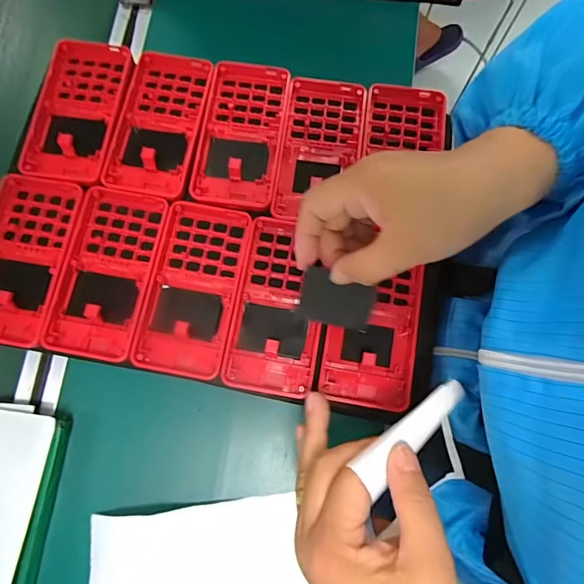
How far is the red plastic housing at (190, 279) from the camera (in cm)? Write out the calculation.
Edge pixels: (212, 206), (172, 375)
True span ~ 12.5 cm
Span in pixels = sqrt((212 - 172)**2 + (375 - 206)**2) = 174 px
Focal length ~ 410 px
Depth = focal length * true span / span in pixels = 410 * 12.5 / 174 = 29.5 cm
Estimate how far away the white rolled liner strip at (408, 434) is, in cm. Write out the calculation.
Edge pixels: (454, 380), (362, 483)
True span ~ 7.7 cm
Span in pixels = sqrt((454 - 362)**2 + (483 - 380)**2) = 138 px
Depth = focal length * true span / span in pixels = 410 * 7.7 / 138 = 22.9 cm
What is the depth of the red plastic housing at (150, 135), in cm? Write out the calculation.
Edge pixels: (175, 55), (140, 193)
True span ~ 11.2 cm
Span in pixels = sqrt((175 - 140)**2 + (193 - 55)**2) = 142 px
Depth = focal length * true span / span in pixels = 410 * 11.2 / 142 = 32.3 cm
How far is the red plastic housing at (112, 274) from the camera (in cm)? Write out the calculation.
Edge pixels: (129, 191), (82, 357)
True span ~ 12.5 cm
Span in pixels = sqrt((129 - 82)**2 + (357 - 191)**2) = 173 px
Depth = focal length * true span / span in pixels = 410 * 12.5 / 173 = 29.6 cm
